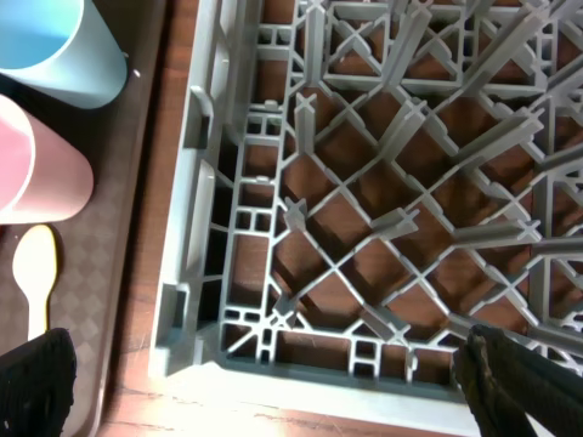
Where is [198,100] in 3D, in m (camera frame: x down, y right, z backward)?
(-0.061, -0.048, -0.199)

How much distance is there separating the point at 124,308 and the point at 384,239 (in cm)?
19.2

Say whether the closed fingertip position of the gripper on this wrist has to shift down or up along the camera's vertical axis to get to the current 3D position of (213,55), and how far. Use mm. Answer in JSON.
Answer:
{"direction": "up", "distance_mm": 118}

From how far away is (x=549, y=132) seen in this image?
269 millimetres

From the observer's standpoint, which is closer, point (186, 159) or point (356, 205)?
point (186, 159)

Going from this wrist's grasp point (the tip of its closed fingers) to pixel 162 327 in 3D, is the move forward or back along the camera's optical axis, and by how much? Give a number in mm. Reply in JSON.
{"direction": "forward", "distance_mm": 86}

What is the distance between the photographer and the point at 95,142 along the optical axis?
0.291 m

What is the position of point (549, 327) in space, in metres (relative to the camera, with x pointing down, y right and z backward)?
(0.066, 0.157, -0.252)

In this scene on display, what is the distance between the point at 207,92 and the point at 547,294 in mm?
239

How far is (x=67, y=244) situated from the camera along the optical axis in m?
0.283

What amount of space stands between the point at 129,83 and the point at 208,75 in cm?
13.3

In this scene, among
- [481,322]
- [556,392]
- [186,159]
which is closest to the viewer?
[556,392]

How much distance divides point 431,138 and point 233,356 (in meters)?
0.203

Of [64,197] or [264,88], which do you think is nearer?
[64,197]

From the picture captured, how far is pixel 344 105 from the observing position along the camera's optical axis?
276 millimetres

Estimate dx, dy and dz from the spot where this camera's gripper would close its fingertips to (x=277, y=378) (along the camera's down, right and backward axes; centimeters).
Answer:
(6.5, -0.1, -15.0)

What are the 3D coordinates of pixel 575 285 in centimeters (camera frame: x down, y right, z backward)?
(4.2, 17.7, -26.0)

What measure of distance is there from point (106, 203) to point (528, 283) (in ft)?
0.978

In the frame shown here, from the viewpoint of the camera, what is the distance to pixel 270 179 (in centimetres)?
27.3

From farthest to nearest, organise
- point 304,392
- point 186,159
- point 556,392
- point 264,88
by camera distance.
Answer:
point 264,88 > point 304,392 > point 186,159 > point 556,392

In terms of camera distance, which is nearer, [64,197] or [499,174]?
[64,197]

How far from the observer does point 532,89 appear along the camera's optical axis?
0.891 feet

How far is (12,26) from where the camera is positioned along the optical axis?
23.8cm

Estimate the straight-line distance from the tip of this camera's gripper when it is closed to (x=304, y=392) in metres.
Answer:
0.165

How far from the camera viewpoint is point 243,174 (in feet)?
0.911

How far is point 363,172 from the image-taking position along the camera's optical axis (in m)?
0.271

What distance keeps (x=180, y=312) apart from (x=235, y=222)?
0.085m
